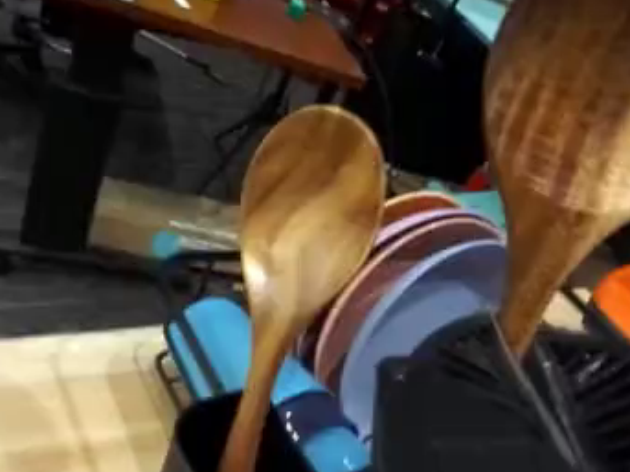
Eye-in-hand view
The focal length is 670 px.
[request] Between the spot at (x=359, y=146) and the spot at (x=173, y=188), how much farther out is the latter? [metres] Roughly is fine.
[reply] 1.8 m
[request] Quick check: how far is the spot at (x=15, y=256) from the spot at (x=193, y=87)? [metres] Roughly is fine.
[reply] 1.4 m
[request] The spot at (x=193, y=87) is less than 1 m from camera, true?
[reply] no
